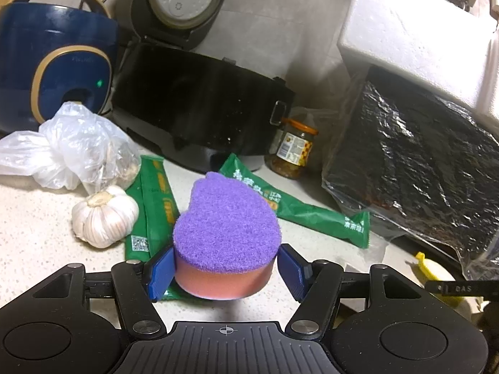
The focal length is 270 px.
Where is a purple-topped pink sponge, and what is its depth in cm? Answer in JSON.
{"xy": [209, 257], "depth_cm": 12.3}
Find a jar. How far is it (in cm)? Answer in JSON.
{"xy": [287, 159], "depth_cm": 52.7}
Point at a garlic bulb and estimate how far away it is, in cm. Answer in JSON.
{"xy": [105, 217], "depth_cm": 17.1}
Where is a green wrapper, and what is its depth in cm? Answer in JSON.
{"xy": [332, 223], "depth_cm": 34.5}
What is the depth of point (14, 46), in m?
0.202
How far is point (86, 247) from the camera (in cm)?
18.0
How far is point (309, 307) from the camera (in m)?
0.069
